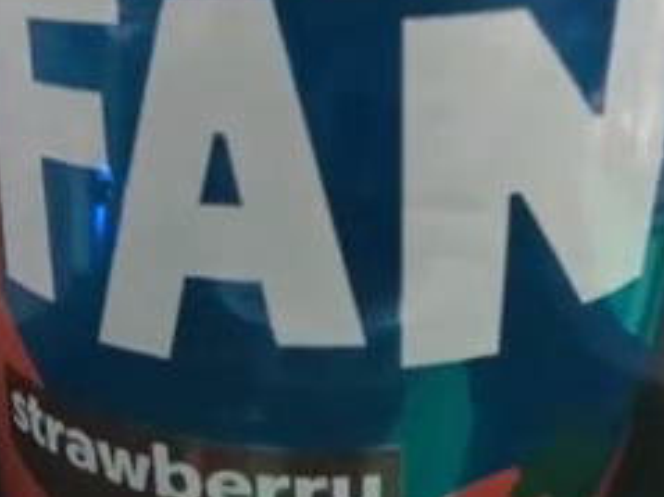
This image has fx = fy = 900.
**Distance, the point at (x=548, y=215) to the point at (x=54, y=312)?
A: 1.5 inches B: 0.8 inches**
A: 1.5 inches

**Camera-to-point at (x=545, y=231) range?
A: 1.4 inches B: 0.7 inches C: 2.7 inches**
C: 2.7 inches

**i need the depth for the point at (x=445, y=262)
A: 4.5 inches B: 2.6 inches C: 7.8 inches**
B: 2.6 inches

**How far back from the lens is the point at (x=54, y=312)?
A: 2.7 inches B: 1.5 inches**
A: 2.7 inches

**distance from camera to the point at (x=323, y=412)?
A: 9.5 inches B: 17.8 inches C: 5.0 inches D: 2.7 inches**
D: 2.7 inches

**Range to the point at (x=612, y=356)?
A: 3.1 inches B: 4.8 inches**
A: 3.1 inches

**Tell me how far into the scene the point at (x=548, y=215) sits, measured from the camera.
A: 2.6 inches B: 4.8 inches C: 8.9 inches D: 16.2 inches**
A: 2.6 inches

